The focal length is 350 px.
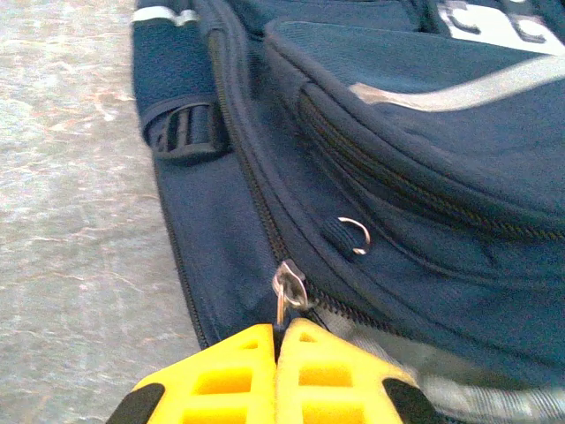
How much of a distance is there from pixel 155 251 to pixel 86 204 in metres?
0.054

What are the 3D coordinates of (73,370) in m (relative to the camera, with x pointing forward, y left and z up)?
(0.177, 0.105, -0.081)

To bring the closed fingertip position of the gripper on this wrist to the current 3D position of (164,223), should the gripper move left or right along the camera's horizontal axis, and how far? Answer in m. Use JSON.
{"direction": "left", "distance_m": 0.072}

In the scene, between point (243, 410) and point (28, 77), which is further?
point (28, 77)

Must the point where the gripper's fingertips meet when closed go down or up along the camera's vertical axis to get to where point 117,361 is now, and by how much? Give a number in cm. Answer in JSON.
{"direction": "down", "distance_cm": 4.4}

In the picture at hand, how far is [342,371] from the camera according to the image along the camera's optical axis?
0.071 meters

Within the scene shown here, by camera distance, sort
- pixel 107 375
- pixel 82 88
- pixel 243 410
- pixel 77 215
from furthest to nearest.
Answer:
1. pixel 82 88
2. pixel 77 215
3. pixel 107 375
4. pixel 243 410

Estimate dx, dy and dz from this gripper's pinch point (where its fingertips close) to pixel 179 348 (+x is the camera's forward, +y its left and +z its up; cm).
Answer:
(9.5, 5.5, -3.9)

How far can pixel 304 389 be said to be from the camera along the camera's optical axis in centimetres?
6.1

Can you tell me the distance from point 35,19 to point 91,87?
81 millimetres

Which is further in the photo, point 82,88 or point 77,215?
point 82,88

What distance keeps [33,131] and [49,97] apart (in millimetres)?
29

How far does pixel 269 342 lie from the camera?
7.9 cm

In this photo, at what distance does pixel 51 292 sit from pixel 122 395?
6.8 cm

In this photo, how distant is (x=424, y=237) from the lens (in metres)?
0.117

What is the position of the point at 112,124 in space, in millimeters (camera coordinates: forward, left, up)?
(239, 115, 61)

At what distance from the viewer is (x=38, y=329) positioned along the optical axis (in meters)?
0.182

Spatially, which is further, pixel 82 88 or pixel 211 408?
pixel 82 88

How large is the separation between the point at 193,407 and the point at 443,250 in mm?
92

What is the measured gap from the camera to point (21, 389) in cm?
17.0

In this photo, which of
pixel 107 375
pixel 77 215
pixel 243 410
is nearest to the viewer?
pixel 243 410

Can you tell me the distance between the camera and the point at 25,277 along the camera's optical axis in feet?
0.627

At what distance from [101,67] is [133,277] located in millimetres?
165

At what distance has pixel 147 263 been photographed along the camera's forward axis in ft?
0.670

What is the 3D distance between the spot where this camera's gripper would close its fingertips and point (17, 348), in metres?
0.163

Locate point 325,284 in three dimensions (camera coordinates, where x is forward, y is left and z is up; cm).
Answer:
(11.1, -1.5, -2.3)

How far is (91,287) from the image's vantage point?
0.637 ft
